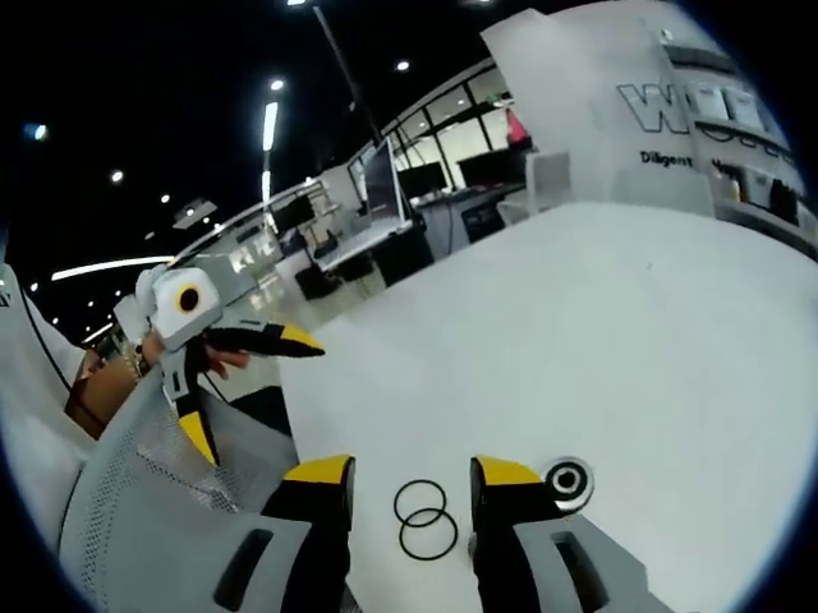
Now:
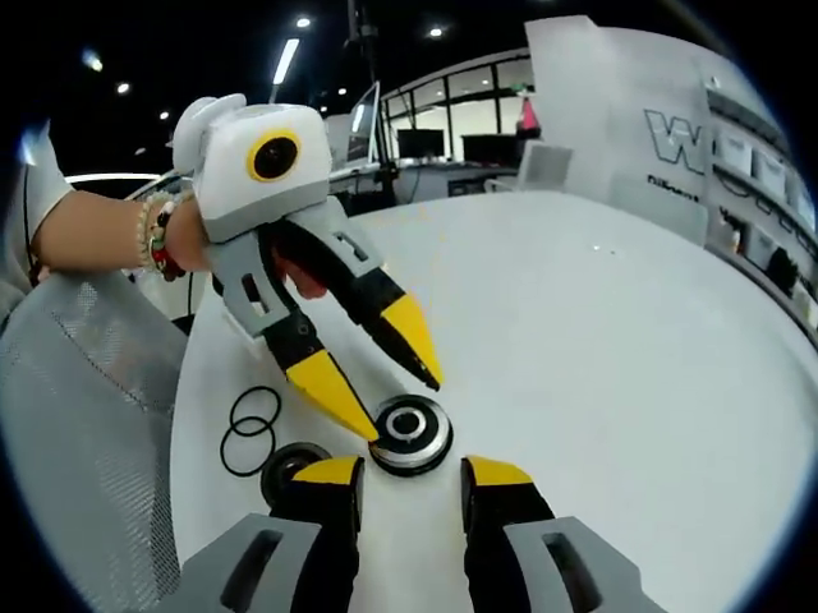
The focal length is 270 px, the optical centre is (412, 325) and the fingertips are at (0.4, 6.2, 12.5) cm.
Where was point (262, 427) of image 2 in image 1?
[436, 515]
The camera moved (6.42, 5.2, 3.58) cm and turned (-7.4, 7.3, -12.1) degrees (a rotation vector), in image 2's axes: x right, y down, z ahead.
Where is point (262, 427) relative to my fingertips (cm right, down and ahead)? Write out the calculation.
Same point in image 1: (436, 515)
Lens distortion: too large to triangulate
Depth by eye ≈ 14.6 cm
Right of the camera ≈ -9.6 cm
Down from the camera ≈ 6.5 cm
Offset = (right, down, depth) - fingertips = (-9.6, 6.5, 14.6) - (0.4, 6.2, 12.5) = (-10.0, 0.3, 2.1) cm
Is that point where the fingertips would close? no
